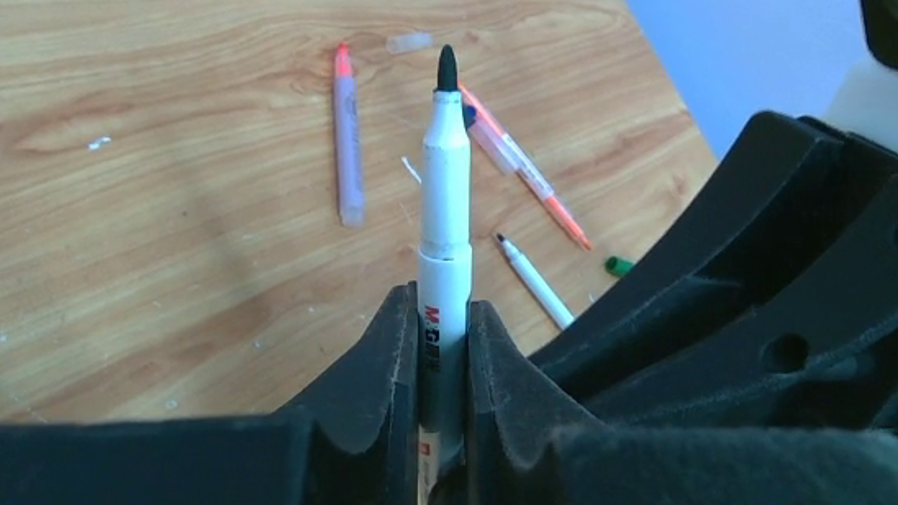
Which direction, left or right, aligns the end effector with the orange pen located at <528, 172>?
right
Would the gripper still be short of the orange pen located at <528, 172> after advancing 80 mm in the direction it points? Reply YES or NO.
YES
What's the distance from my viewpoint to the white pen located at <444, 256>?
roughly 113 mm
